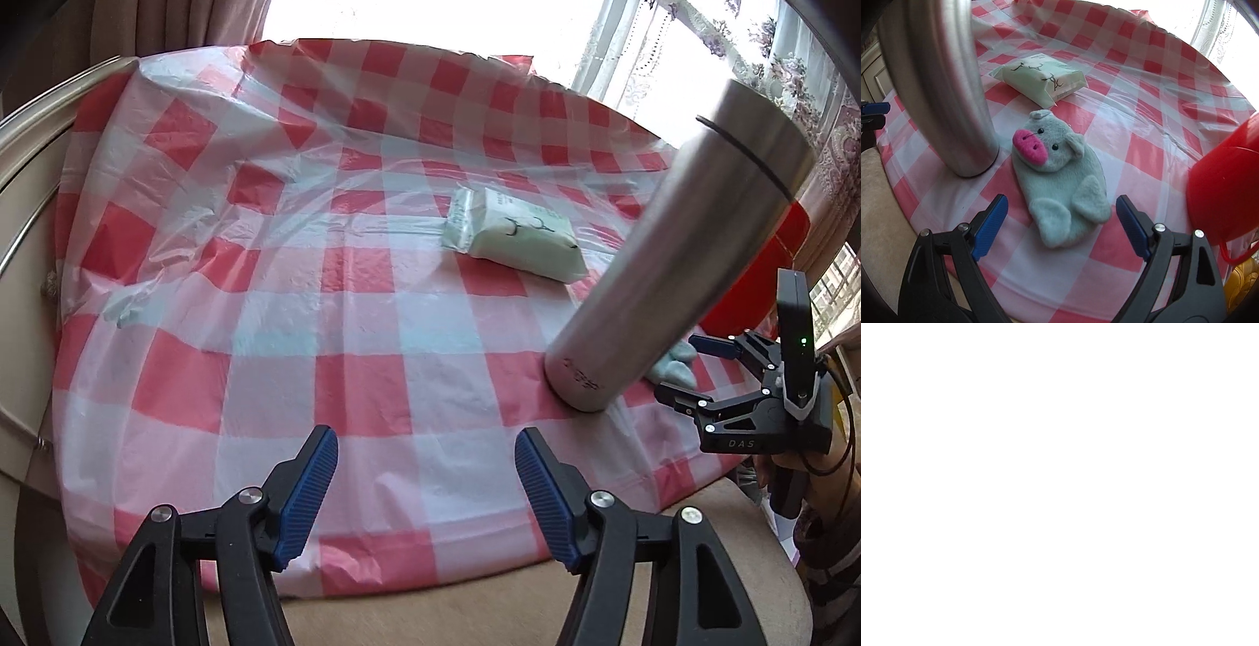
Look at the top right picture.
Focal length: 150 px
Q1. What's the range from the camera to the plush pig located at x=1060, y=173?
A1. 13.4 cm

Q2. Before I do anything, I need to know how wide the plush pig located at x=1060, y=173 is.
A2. 7.5 cm

